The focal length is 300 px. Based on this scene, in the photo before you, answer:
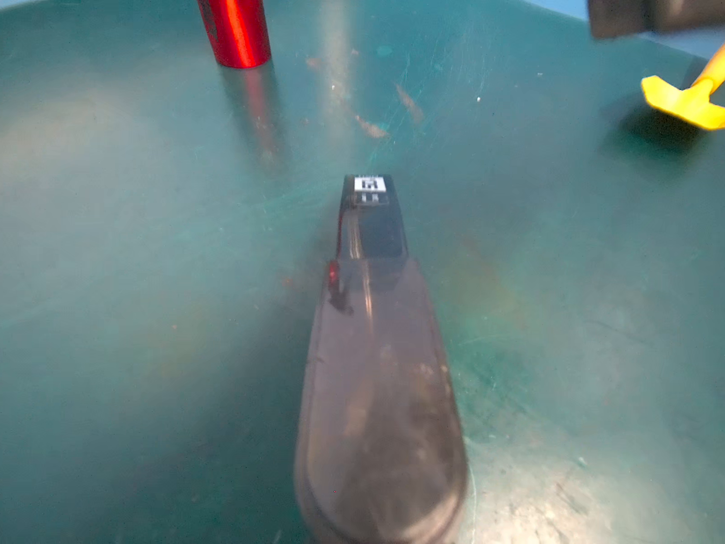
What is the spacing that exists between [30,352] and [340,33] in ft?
1.04

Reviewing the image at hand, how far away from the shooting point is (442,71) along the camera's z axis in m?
0.27

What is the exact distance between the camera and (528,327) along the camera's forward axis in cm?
14.2

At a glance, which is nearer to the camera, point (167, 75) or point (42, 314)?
point (42, 314)

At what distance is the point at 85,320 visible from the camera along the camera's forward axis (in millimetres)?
139

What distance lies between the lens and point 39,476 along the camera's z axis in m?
0.11

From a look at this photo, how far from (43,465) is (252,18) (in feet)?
0.91

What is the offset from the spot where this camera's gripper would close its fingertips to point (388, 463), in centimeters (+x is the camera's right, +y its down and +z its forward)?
(0.3, -1.9, -2.9)

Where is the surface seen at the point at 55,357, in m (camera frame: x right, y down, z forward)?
(-0.127, 0.033, 0.130)

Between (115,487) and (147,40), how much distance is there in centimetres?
32.3

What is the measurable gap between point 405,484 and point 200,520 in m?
0.08

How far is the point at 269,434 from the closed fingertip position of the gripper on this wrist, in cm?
4.6

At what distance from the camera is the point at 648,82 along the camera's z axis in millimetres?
241

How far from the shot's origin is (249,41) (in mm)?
250

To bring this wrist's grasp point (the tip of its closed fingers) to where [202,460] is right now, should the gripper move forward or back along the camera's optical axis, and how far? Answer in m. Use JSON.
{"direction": "forward", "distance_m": 0.020}

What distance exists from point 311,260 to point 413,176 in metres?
0.09

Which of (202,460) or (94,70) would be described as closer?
(202,460)

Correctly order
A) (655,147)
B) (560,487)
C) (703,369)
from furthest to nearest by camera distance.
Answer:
1. (655,147)
2. (703,369)
3. (560,487)

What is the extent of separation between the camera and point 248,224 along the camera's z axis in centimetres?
17.2

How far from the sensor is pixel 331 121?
8.93 inches

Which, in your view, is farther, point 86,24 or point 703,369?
point 86,24

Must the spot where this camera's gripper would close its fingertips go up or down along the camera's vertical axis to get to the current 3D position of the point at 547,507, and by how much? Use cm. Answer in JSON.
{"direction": "down", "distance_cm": 2.3}

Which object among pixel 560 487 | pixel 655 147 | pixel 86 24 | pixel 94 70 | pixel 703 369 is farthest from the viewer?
pixel 86 24

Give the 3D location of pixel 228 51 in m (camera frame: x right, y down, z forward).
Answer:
(-0.103, -0.158, 0.251)

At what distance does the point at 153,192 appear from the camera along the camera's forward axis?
18.3 cm

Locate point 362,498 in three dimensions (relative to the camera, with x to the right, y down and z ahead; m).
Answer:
(0.000, 0.043, 0.059)
